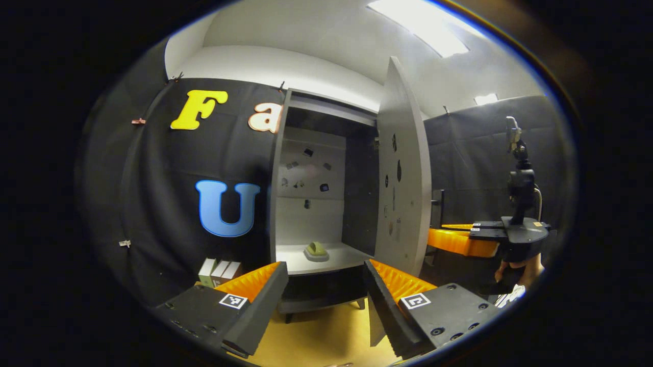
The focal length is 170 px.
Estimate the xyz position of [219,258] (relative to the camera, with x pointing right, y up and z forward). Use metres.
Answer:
(-0.534, -0.426, 0.625)

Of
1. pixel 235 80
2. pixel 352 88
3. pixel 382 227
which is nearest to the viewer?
pixel 382 227

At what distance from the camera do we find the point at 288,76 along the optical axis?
104.1 cm

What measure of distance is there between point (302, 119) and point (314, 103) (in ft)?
0.382

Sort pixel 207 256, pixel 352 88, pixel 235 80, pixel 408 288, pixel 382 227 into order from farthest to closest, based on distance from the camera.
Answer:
pixel 352 88, pixel 235 80, pixel 207 256, pixel 382 227, pixel 408 288

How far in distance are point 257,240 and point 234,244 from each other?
0.430 ft

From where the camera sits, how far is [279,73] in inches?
39.22

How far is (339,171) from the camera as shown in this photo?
82.2 centimetres

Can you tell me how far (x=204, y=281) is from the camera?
0.309 metres

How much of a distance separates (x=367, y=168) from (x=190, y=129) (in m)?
0.938

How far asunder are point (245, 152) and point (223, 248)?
58.5cm

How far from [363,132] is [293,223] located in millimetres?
559

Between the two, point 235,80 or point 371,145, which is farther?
point 235,80

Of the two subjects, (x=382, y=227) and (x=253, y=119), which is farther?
(x=253, y=119)

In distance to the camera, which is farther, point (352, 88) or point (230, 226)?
point (352, 88)

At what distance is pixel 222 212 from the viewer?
2.232 ft

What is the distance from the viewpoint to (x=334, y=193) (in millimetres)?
795

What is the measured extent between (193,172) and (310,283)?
2.668 feet

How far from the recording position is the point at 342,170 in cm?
82.9

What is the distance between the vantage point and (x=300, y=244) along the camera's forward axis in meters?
0.693

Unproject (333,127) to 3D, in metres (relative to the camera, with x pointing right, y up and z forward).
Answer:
(0.038, 0.285, 0.680)

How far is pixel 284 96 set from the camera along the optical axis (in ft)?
1.488

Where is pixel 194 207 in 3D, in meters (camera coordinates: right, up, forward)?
(-0.634, -0.129, 0.604)
